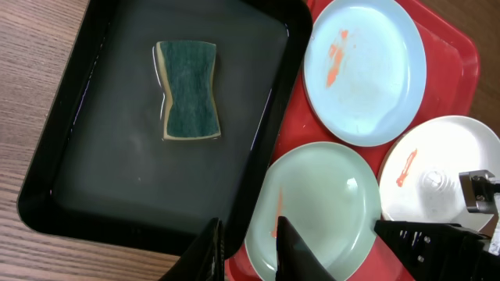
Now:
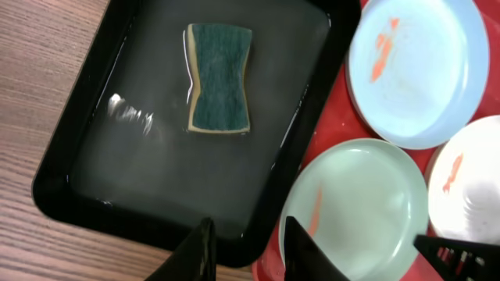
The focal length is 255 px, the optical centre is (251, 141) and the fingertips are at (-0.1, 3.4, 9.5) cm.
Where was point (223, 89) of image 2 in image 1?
[193, 99]
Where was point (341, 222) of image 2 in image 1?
[305, 216]
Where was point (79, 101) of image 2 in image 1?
[57, 117]
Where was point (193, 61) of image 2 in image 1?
[163, 75]
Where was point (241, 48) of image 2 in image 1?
[206, 61]
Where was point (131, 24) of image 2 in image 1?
[102, 44]
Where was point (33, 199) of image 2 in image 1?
[19, 214]
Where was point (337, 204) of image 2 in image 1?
[301, 200]
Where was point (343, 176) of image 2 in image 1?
[303, 176]
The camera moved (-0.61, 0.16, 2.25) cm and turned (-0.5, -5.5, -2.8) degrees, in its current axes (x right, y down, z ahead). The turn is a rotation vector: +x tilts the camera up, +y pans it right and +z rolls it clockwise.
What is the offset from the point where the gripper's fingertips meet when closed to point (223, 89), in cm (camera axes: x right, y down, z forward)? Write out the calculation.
Same point in image 1: (193, 99)
Lens distortion: small
Corrected for the turn = (193, 99) rotated by (0.5, 5.5, 2.8) degrees = (220, 95)
Shift in y = 95 - 89 = 6 px, too small to triangulate
Estimated depth ~ 21.5 cm
Right of the camera = (x - centre x) * depth / focal length = (223 - 251) * 21.5 / 255 = -2.4 cm
Down from the camera = (y - centre y) * depth / focal length = (89 - 141) * 21.5 / 255 = -4.4 cm
From the fingertips = (right, down, depth) - fingertips = (-2.4, -4.4, 21.5) - (-0.1, 3.4, 9.5) = (-2.3, -7.8, 12.0) cm
Between the fingers? no
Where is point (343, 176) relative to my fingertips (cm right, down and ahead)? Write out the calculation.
Same point in image 1: (303, 176)
Lens distortion: small, but the shift is too small to rely on once the turn is undone
Estimated depth ~ 28.3 cm
Right of the camera = (x - centre x) * depth / focal length = (343 - 251) * 28.3 / 255 = 10.2 cm
Down from the camera = (y - centre y) * depth / focal length = (176 - 141) * 28.3 / 255 = 3.9 cm
From the fingertips = (right, down, depth) - fingertips = (10.2, 3.9, 28.3) - (-0.1, 3.4, 9.5) = (10.3, 0.5, 18.8) cm
Between the fingers? no
